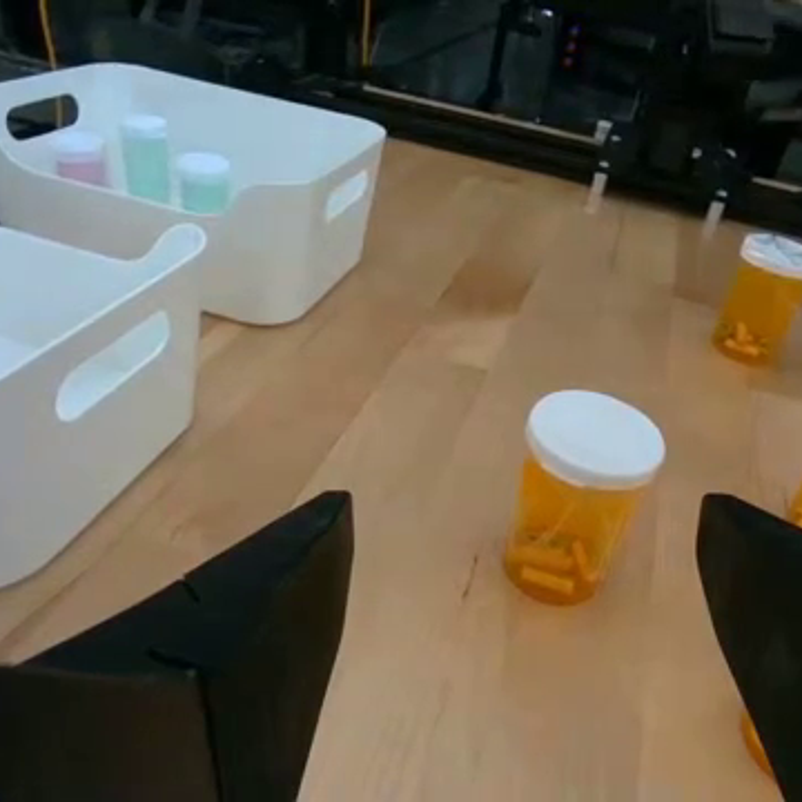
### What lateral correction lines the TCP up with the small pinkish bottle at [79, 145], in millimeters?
211 millimeters left

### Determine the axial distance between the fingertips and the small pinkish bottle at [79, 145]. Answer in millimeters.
about 303 millimeters

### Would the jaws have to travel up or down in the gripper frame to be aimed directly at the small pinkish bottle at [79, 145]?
up

